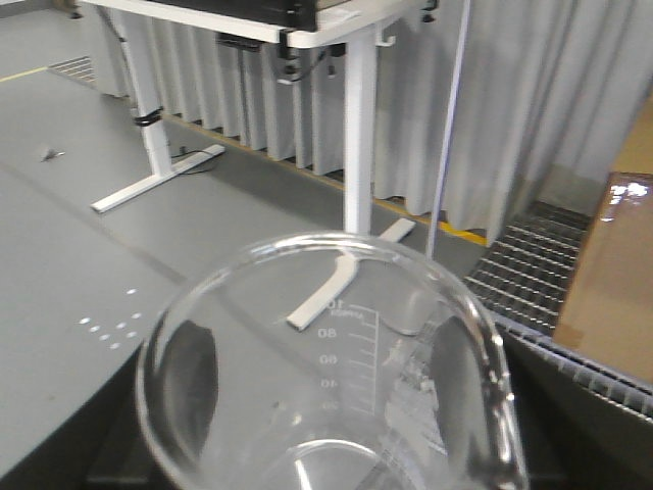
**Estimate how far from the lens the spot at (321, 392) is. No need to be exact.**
14 centimeters

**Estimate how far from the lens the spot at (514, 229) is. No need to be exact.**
157 centimeters

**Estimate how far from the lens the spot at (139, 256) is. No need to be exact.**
180 centimeters

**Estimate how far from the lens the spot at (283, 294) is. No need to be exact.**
18 centimeters

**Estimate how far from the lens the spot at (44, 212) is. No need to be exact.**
204 centimeters

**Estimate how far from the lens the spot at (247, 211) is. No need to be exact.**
202 centimeters

